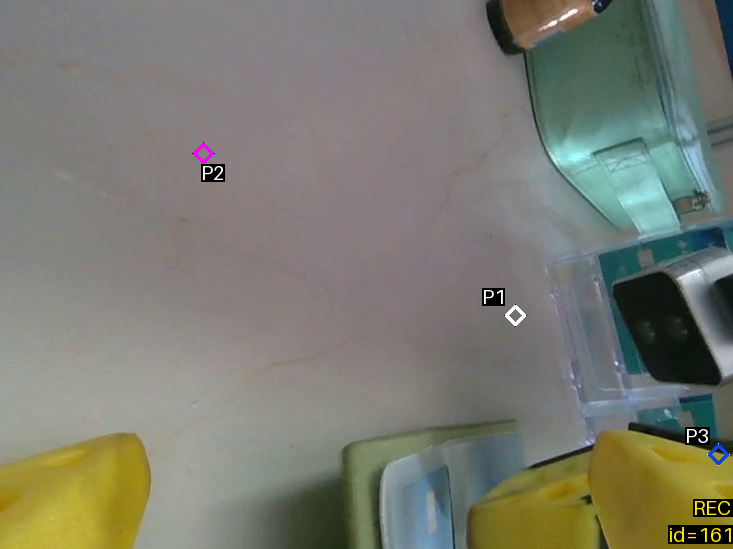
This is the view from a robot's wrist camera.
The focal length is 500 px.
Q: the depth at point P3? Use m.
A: 0.079
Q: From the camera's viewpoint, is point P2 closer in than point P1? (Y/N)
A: Y
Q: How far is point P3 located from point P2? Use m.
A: 0.128
